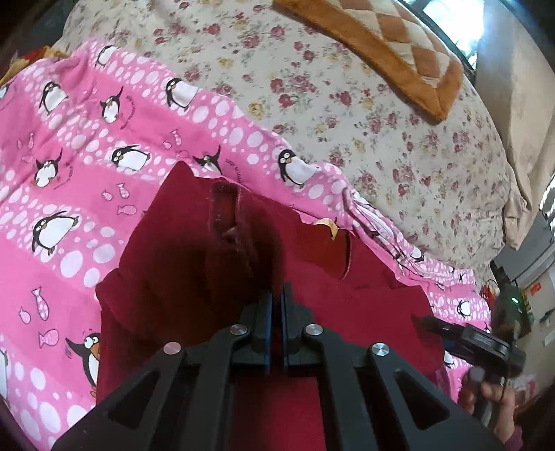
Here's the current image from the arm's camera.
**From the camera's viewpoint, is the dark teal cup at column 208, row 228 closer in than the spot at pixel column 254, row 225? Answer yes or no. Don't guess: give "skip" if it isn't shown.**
skip

